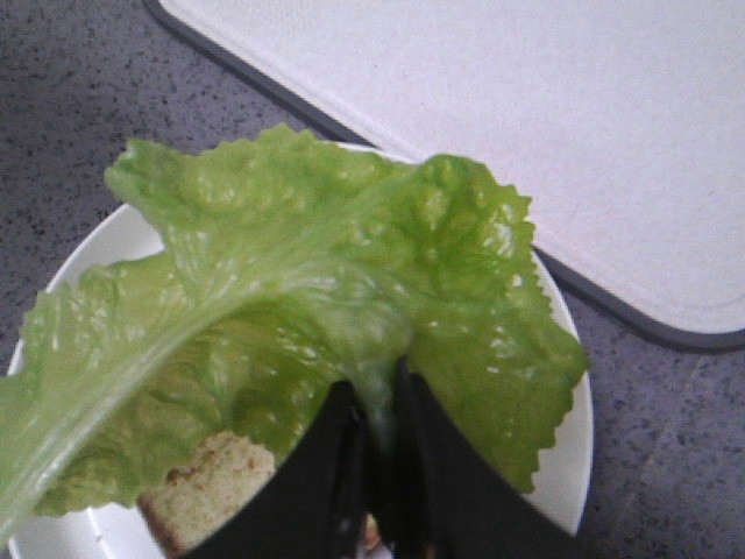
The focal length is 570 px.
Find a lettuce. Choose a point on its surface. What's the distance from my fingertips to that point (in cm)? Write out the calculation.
Where the fingertips would meet: pixel (383, 423), depth ≈ 11.7 cm
Lettuce: pixel (317, 261), depth ≈ 12.8 cm
Ahead = object depth − fingertip depth = 12.8 − 11.7 = 1.1 cm
Right of the fingertips ≈ -1.5 cm
Down from the fingertips ≈ -3.3 cm
Total distance = √(ahead² + right² + down²) = √(1.1² + (-1.5)² + (-3.3)²) = 3.8 cm
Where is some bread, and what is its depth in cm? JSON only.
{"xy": [200, 494], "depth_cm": 17.0}
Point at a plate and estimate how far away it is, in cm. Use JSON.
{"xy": [110, 532], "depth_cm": 18.3}
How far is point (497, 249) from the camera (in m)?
0.159
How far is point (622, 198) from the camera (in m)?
0.230
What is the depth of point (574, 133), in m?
0.242
